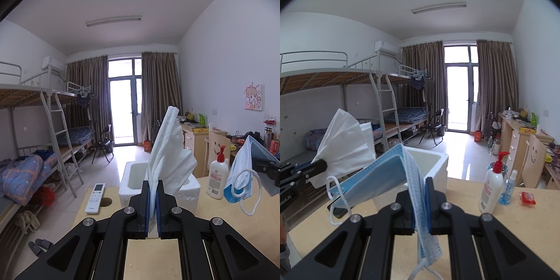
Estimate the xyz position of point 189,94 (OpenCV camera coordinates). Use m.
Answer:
(1.193, -1.140, 3.000)

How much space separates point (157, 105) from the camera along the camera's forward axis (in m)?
3.56

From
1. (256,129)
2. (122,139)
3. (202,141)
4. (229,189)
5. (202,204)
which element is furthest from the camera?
(122,139)

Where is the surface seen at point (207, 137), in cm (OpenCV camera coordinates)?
(73.0, -3.2, 132.7)

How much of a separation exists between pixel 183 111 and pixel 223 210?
3457 mm

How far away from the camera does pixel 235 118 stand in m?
1.44

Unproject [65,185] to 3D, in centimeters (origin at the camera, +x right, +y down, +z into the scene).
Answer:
(-117.3, 66.1, 172.2)

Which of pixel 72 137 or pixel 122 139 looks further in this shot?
pixel 122 139

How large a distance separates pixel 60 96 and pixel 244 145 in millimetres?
2552

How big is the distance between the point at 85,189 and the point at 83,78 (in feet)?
10.02

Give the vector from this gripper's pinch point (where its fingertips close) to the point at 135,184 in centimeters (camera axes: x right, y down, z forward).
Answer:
(-2.8, 9.1, 26.5)

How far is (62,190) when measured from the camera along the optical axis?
1.73 m

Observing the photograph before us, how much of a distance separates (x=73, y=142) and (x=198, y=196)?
293.7cm

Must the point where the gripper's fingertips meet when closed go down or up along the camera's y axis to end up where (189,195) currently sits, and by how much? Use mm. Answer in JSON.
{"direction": "down", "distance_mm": 71}

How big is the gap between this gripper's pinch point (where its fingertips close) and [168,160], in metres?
0.03

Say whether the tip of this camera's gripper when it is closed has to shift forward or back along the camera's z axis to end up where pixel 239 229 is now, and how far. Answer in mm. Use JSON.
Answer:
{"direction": "forward", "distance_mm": 109}

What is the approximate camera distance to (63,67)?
305.5 centimetres

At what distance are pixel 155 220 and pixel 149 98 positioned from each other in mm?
3627

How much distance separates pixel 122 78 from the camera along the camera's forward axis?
11.686ft

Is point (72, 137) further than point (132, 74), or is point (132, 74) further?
point (132, 74)

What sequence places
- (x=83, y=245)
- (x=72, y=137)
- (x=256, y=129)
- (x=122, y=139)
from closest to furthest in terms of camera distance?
(x=83, y=245)
(x=256, y=129)
(x=72, y=137)
(x=122, y=139)

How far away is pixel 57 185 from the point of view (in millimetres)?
1664

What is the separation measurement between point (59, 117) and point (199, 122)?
11.700 feet

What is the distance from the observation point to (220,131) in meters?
1.66

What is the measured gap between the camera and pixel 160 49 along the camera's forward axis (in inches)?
128.01

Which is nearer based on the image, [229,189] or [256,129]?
[229,189]

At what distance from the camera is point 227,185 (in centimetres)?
10.6
